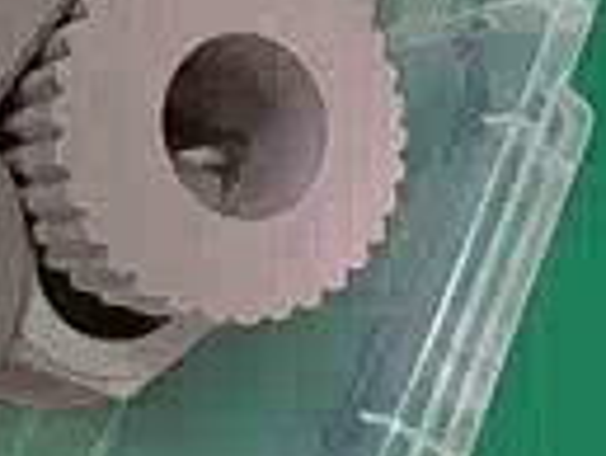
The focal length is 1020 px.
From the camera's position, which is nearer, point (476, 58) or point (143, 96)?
point (143, 96)

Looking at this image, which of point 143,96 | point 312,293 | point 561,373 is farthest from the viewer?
point 561,373

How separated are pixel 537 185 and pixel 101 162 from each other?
0.120m

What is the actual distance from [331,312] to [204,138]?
73 millimetres

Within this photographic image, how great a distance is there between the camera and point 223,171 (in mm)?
327

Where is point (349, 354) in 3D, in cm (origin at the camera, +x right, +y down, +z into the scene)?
(1.4, 3.6, 29.2)

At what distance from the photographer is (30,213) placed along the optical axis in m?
0.278

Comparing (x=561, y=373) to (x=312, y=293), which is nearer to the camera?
(x=312, y=293)

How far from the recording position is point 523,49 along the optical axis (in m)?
0.296

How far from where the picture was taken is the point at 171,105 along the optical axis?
0.327 meters

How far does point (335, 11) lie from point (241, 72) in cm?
3.3

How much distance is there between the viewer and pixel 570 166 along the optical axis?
29.7cm

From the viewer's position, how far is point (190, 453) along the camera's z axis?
1.093 ft

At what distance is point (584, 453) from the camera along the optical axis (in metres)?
0.487

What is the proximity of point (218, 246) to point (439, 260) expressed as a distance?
0.196 feet

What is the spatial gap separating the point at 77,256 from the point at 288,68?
0.262 feet

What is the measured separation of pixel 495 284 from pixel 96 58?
12.1cm

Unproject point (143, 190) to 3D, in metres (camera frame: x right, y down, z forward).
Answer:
(-0.040, -0.010, 0.268)

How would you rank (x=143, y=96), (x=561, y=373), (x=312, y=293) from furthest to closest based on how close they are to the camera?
(x=561, y=373) → (x=312, y=293) → (x=143, y=96)

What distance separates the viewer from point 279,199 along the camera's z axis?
0.299 metres

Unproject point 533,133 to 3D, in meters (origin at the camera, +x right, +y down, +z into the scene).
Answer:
(0.066, -0.027, 0.285)

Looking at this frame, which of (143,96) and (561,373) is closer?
(143,96)

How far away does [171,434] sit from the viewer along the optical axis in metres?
0.346
